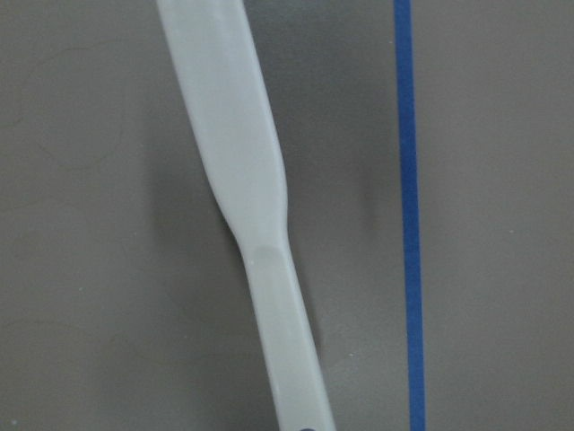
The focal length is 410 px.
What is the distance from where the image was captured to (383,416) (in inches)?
10.46

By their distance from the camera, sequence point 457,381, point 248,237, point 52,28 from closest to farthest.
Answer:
point 248,237, point 52,28, point 457,381

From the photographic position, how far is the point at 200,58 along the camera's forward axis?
0.634 feet

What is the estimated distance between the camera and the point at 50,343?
26.0 centimetres

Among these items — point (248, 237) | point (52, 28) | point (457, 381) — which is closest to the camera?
point (248, 237)

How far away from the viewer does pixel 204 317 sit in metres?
0.259

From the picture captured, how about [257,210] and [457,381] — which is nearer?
[257,210]

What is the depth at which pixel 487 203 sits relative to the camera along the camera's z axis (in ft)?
0.837

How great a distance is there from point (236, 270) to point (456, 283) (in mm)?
138

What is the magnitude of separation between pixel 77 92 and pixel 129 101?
0.031 m

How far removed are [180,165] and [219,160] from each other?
6.3cm

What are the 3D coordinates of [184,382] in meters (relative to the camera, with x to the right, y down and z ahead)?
(-0.066, 0.106, 0.262)

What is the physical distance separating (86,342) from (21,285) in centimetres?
5.4

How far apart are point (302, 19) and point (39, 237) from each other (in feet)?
0.679

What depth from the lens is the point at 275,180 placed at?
19.8 cm

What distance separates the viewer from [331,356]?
26.2 cm

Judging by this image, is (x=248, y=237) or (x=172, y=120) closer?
(x=248, y=237)

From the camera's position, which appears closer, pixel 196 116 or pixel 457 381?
pixel 196 116

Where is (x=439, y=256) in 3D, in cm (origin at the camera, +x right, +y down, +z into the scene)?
(9.4, 2.6, 25.8)

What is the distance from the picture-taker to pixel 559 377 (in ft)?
0.870

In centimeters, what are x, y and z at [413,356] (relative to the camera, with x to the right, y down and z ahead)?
(8.0, 9.0, 26.3)

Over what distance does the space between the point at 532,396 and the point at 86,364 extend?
0.936 feet

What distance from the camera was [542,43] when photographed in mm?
247
